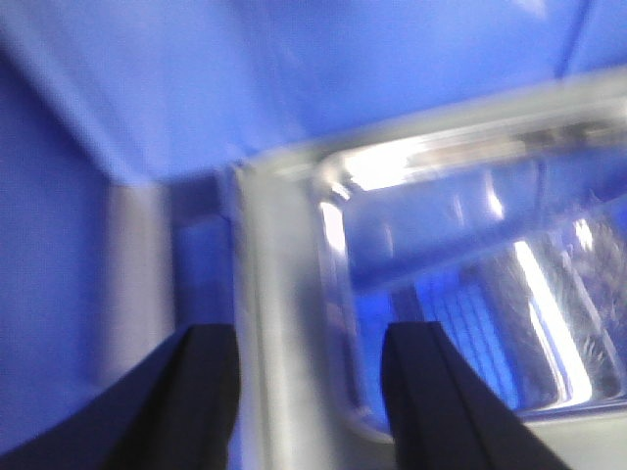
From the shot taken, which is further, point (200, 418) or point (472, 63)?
point (472, 63)

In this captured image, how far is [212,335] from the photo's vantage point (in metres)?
0.102

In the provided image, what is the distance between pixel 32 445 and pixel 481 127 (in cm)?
32.1

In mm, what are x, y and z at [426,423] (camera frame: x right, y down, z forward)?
(20, 33, 77)

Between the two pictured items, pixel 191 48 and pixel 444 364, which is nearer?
pixel 444 364

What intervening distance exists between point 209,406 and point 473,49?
280mm

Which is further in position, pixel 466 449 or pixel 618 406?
pixel 618 406

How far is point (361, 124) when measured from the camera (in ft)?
1.091

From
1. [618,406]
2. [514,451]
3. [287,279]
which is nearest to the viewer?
[514,451]

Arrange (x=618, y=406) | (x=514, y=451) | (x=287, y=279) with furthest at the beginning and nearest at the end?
1. (x=287, y=279)
2. (x=618, y=406)
3. (x=514, y=451)

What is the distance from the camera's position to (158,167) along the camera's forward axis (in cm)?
34.4

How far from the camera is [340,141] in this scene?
336 mm

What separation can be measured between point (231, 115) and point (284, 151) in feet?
0.162

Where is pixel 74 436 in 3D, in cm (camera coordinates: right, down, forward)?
(-3.2, 3.2, 7.0)

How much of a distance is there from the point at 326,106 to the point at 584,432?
8.68 inches

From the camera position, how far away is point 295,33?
0.266 meters

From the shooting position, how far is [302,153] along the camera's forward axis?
339 millimetres

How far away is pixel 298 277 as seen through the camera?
0.295 m

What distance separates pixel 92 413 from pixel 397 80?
0.277m

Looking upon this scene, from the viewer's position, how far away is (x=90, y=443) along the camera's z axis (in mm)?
68

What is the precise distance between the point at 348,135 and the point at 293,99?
0.055 meters

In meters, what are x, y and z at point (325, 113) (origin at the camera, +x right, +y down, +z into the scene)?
(0.016, -0.066, 0.316)

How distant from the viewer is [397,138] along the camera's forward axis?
0.333 metres
